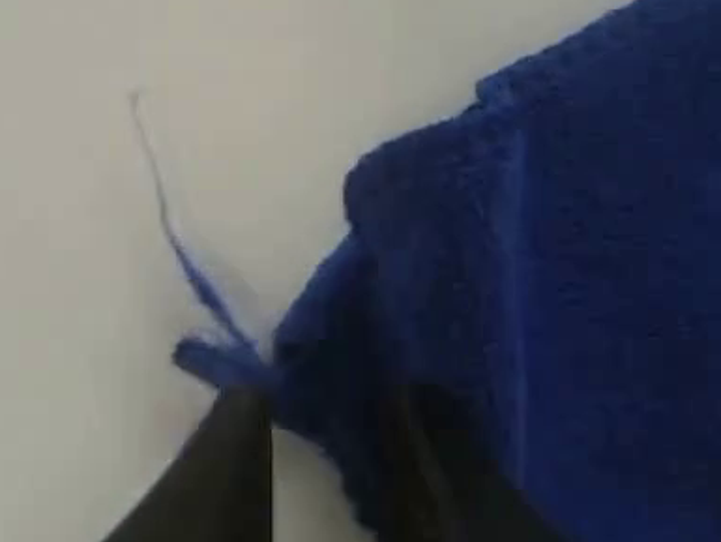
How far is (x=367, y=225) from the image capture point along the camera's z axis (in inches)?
5.81

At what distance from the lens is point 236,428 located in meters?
0.117

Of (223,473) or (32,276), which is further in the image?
(32,276)

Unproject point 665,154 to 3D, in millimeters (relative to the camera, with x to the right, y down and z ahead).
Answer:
(48, -19, 149)

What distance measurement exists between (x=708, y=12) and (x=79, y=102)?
0.352ft

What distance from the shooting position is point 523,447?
0.144 metres

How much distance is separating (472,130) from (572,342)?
37mm

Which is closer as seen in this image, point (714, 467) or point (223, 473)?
point (223, 473)

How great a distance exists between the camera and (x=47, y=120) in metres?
0.160

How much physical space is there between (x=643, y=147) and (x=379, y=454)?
6.4 centimetres

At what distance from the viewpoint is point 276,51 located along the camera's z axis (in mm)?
161

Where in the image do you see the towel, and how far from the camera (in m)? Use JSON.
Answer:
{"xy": [693, 175], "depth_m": 0.149}

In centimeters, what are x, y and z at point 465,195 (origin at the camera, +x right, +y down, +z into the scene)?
(1.7, -1.2, 14.6)

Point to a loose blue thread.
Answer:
(203, 287)

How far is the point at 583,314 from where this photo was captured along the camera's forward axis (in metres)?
0.146

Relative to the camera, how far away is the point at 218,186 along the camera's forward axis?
15.9 cm

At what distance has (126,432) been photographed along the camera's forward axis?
0.504ft

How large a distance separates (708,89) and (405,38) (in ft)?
0.165

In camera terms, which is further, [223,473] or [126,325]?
[126,325]
